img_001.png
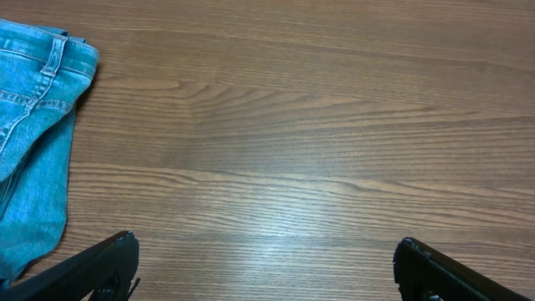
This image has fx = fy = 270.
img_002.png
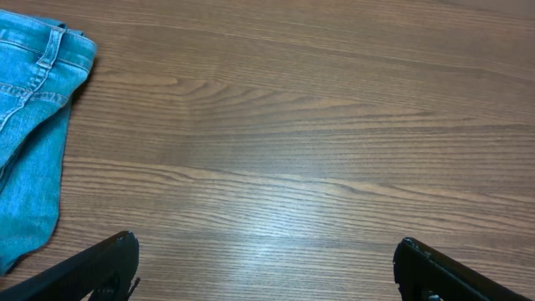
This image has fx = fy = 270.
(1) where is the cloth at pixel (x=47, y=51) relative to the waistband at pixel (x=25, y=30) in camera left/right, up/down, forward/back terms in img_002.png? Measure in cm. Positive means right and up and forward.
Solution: 2.0, -2.1, 0.4
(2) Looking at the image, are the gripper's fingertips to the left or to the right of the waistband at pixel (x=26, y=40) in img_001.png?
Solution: right
